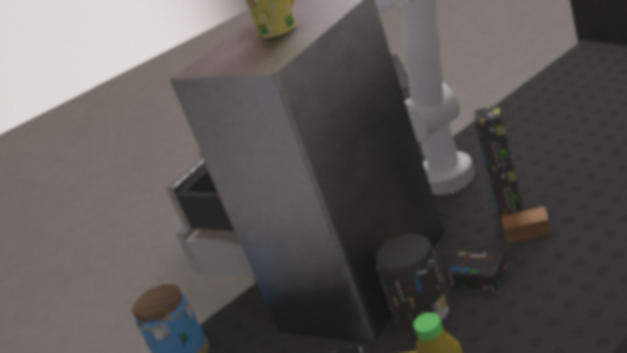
> Tell me the distance from the viewpoint to the spot at pixel (405, 150). Roughly is fine. Answer in a sentence.
It's 1.3 m away.
> the depth at the block seen at (526, 224)? Roughly is fine. Tell me briefly.
About 1.3 m from the camera.
> Give me the depth of the spot at pixel (183, 303). Roughly is fine. Answer in a sentence.
The spot at pixel (183, 303) sits about 1.3 m away.
